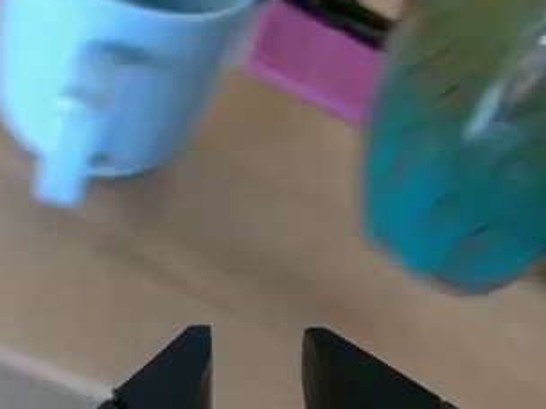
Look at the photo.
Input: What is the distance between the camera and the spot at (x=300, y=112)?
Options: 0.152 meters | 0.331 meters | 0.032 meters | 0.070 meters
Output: 0.331 meters
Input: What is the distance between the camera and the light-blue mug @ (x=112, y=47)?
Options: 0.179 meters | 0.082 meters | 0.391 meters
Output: 0.179 meters
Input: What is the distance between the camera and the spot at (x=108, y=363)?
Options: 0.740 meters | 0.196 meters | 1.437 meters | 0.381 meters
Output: 0.196 meters
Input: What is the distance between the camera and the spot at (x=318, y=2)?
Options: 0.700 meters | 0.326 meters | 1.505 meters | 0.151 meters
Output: 0.700 meters
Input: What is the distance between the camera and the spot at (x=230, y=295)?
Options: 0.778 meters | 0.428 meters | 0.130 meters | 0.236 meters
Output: 0.236 meters
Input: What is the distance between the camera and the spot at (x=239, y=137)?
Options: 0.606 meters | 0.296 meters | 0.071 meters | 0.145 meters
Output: 0.296 meters
